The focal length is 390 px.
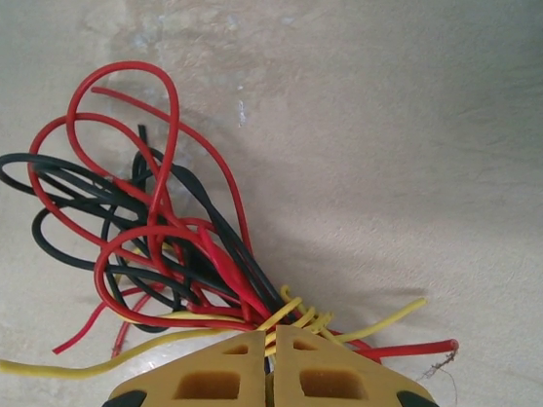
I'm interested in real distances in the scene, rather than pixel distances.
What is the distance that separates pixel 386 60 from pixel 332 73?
2.4 centimetres

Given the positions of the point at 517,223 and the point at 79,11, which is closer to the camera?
the point at 517,223

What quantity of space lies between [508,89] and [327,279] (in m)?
0.111

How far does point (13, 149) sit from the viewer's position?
204 mm

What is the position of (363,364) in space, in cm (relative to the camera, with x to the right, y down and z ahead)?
(1.7, 3.1, 7.3)

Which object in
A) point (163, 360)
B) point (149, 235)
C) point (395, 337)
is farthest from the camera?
point (163, 360)

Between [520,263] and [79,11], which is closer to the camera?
[520,263]

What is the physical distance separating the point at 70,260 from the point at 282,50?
141 millimetres

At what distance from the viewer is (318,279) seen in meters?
0.174

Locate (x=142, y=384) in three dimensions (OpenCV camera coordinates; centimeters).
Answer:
(-2.2, 3.2, 6.6)

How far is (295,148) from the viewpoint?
176mm

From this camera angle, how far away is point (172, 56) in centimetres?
18.6

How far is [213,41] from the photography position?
182 millimetres

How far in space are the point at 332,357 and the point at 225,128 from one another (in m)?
0.130

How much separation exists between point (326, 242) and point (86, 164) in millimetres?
121

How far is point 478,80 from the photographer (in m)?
0.161

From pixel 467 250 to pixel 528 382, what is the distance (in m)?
0.060

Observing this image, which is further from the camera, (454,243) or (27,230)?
(27,230)

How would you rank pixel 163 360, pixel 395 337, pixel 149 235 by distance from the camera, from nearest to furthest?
1. pixel 149 235
2. pixel 395 337
3. pixel 163 360

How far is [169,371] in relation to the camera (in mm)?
70

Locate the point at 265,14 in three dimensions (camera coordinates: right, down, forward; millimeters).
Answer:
(-3, -88, 178)

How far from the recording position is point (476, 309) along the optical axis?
0.162 metres

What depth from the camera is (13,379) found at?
206 mm
